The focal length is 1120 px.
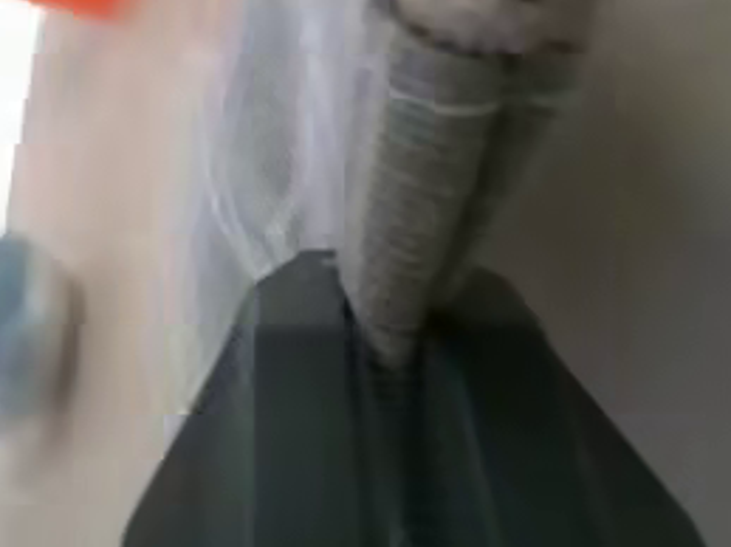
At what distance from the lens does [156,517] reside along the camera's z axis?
68mm

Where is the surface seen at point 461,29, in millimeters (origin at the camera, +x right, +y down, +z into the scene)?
(5, -14, 62)

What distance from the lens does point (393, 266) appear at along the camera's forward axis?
74 millimetres

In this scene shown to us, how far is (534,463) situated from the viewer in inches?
2.70

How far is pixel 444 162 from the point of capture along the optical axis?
67 millimetres

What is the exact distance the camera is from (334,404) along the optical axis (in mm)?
70

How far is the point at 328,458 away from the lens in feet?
0.220

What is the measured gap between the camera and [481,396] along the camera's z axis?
71mm

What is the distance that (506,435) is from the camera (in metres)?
0.069

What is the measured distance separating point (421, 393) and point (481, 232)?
0.038ft

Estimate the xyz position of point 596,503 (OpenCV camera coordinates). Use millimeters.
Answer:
(13, 13, 68)

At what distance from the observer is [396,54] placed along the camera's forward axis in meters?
0.063

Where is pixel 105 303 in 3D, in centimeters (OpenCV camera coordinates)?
(-10.8, 1.2, 45.6)
